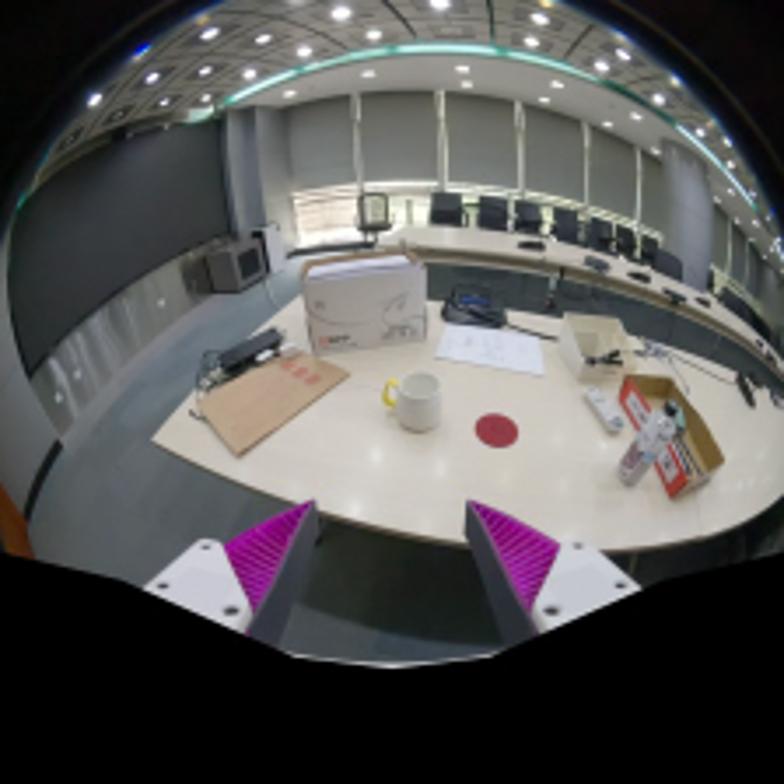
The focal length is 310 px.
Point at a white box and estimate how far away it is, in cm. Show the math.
Location: (369, 299)
Edge pixels: (304, 308), (426, 294)
Size in the image = sqrt((426 - 304)^2 + (308 - 294)^2) = 123 px
Actual size ≈ 31.6 cm
Depth = focal length * actual size / size in the image = 310 * 31.6 / 123 = 79.6 cm
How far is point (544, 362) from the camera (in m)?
0.773
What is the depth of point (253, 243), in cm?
358.0
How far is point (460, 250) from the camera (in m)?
1.854
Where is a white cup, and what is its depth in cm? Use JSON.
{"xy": [421, 386], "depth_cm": 62.3}
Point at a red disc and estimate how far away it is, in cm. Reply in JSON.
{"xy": [495, 432], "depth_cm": 58.8}
